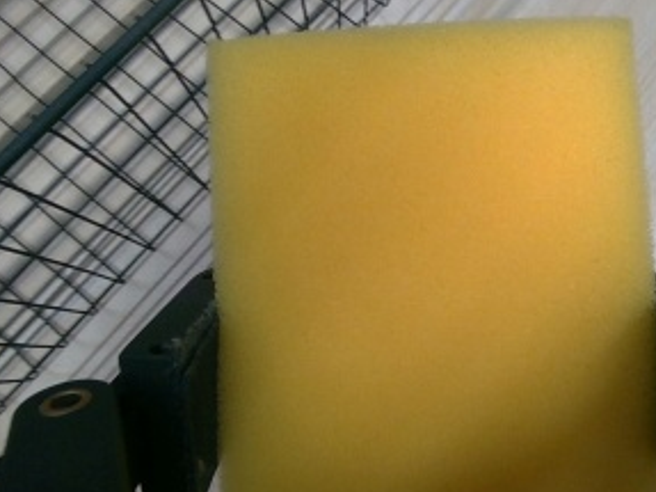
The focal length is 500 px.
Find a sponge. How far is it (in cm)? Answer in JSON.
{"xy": [428, 268], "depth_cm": 7.2}
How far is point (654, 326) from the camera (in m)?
0.077
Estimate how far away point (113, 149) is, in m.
0.169
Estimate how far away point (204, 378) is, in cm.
7.1
